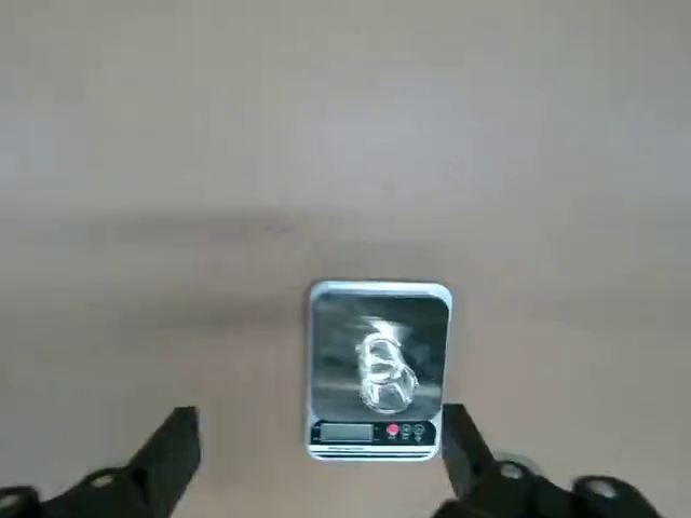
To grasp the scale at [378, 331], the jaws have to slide right.
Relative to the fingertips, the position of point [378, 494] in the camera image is lower.
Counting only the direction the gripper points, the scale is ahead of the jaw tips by 264 mm.
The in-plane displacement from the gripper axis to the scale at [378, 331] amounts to 39 mm right and 48 mm down.
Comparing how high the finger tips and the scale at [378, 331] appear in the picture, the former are lower.
